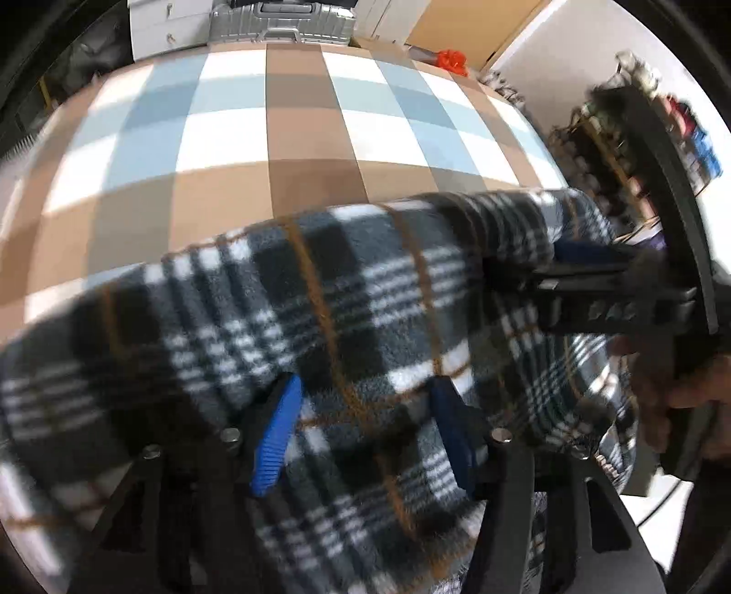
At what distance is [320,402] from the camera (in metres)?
0.101

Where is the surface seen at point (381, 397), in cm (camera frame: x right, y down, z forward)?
(0.7, 3.3, 10.7)

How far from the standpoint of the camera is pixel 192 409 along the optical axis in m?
0.082

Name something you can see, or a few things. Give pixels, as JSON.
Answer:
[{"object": "checked bedcover", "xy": [297, 136]}, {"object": "plaid fleece", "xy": [346, 311]}, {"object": "shelf rack", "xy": [640, 136]}]

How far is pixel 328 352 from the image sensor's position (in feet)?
0.336

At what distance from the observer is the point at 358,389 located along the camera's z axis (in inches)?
4.12

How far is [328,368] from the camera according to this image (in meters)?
0.102

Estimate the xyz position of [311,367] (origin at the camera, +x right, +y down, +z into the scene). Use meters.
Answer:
(-0.019, 0.020, 0.100)

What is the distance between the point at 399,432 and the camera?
4.23 inches

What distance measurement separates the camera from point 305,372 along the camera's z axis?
10.0 cm

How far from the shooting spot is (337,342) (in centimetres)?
10.3
